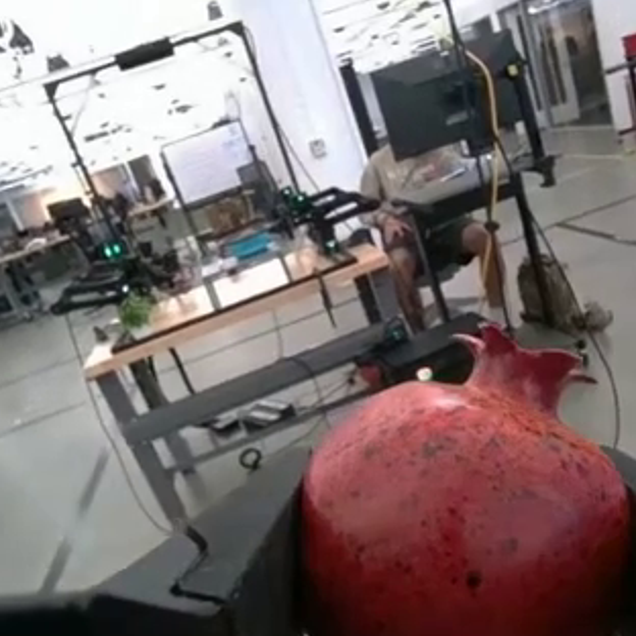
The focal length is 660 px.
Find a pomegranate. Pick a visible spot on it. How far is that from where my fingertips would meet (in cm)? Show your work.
Where the fingertips would meet: at (453, 470), depth ≈ 11.0 cm
Pomegranate: at (465, 502), depth ≈ 7.6 cm
Forward = object depth - fingertip depth = 7.6 - 11.0 = -3.4 cm
Right of the fingertips ≈ -0.2 cm
Down from the fingertips ≈ -0.2 cm
Straight-line distance = √(forward² + right² + down²) = √((-3.4)² + (-0.2)² + (-0.2)²) = 3.4 cm
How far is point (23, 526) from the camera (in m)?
3.089
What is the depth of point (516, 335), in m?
3.357
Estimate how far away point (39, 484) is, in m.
3.490
